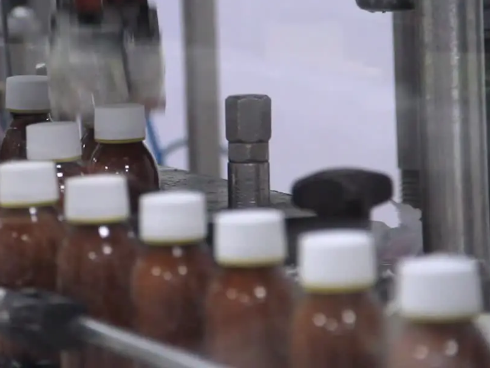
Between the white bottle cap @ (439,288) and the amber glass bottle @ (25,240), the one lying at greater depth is the amber glass bottle.
